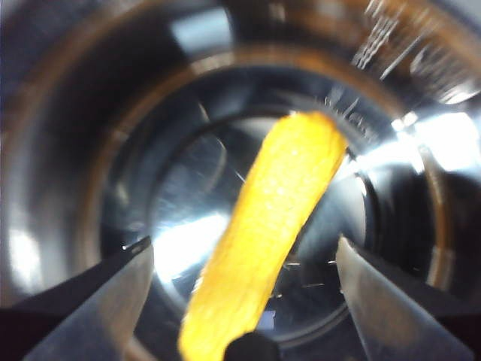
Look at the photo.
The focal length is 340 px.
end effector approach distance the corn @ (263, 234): 1.2 centimeters
